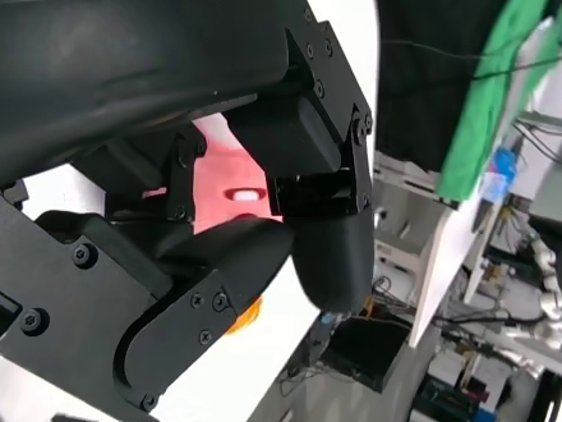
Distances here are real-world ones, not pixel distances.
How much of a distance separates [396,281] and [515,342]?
69.7 cm

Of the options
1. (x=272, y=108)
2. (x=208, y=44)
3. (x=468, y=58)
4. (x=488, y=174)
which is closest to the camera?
(x=208, y=44)

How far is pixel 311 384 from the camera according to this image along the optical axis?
3.08 m

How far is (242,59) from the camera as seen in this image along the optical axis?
0.08 meters

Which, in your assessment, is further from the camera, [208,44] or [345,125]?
[345,125]

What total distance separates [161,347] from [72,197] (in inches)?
10.17

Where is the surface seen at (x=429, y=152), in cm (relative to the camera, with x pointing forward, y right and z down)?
(109.3, 32.4, -12.7)

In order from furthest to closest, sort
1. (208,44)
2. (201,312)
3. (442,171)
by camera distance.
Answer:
(442,171) → (201,312) → (208,44)

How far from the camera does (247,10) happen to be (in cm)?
8.2

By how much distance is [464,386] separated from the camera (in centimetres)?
587.9

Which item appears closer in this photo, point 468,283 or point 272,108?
point 272,108

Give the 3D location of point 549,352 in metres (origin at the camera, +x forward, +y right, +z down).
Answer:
(2.549, 1.388, 0.730)

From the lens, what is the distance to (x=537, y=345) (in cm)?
254.5

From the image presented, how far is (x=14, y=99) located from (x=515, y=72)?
3.603ft

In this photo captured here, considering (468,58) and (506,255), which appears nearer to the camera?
(468,58)

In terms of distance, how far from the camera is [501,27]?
0.82 m

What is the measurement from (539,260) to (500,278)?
2.30m

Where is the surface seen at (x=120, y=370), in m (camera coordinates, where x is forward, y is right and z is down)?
(0.087, -0.027, 0.027)

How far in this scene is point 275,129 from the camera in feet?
0.41

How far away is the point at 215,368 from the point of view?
0.59m

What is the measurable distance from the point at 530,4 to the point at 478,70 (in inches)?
5.75

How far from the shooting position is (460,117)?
982 mm

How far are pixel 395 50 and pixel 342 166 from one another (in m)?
0.89
